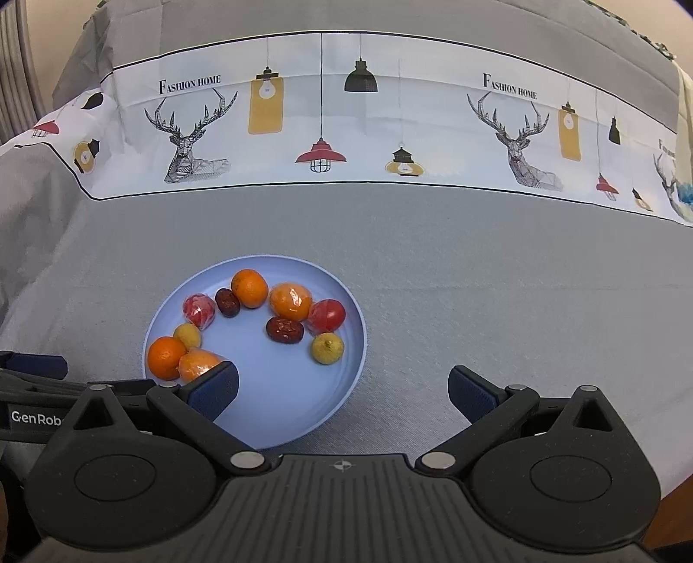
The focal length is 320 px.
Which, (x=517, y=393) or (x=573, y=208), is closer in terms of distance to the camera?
(x=517, y=393)

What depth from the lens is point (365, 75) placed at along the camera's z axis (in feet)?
1.593

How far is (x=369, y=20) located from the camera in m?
0.436

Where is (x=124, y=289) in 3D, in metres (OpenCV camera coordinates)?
(-0.270, -0.001, 0.330)

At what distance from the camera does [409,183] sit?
1.592 ft

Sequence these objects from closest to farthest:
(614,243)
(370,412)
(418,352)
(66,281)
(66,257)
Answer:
(370,412)
(418,352)
(66,281)
(66,257)
(614,243)

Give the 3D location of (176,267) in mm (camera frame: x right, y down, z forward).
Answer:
(-205, -28, 358)

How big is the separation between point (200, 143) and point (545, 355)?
2.053 ft

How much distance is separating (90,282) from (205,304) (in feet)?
0.694

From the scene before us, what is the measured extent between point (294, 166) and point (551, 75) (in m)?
0.585

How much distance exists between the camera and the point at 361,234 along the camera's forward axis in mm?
401

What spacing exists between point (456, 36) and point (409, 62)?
120 millimetres

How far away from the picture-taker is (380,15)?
1.412 feet

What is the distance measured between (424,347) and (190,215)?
367mm

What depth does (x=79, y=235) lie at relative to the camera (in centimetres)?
39.7

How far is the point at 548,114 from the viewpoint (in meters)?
0.507

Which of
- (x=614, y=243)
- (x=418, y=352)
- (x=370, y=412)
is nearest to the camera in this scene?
(x=370, y=412)

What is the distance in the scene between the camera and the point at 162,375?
23.7 cm

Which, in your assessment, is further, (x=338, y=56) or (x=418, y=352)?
(x=338, y=56)

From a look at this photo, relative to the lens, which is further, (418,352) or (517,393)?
(418,352)

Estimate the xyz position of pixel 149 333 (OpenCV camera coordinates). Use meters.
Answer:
(-0.182, 0.040, 0.261)

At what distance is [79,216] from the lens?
41.4 centimetres

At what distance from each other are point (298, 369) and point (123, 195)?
46.9cm
